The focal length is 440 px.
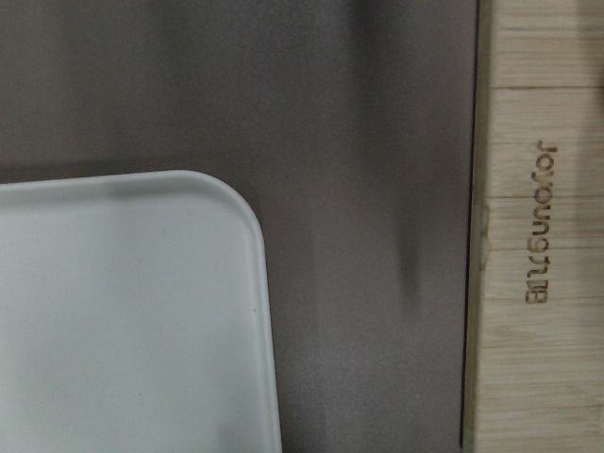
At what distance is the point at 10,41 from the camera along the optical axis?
7.36 inches

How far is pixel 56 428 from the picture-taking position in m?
0.213

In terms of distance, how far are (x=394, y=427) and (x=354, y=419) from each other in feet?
0.067

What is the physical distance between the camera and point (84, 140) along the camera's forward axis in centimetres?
19.4

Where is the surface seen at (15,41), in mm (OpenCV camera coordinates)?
(-124, -79, 187)

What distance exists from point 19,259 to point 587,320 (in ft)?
0.852

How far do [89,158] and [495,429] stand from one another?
22.4 centimetres

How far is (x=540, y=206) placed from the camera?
187 millimetres

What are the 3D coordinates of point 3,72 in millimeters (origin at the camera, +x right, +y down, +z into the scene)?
(-130, -66, 189)

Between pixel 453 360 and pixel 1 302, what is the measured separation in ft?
0.711

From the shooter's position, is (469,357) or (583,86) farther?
(469,357)

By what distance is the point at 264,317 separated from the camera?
205mm

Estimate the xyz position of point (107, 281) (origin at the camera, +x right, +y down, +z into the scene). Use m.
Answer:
(-0.091, 0.026, 0.203)

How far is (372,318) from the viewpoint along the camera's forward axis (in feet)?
0.686

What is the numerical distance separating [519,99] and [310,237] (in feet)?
0.348

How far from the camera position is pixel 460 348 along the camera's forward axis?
21.2cm

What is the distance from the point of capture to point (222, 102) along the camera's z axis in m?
0.193

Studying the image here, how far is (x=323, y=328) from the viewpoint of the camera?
20.9cm

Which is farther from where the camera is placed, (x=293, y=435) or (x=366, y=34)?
(x=293, y=435)

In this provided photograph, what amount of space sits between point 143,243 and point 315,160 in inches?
3.45
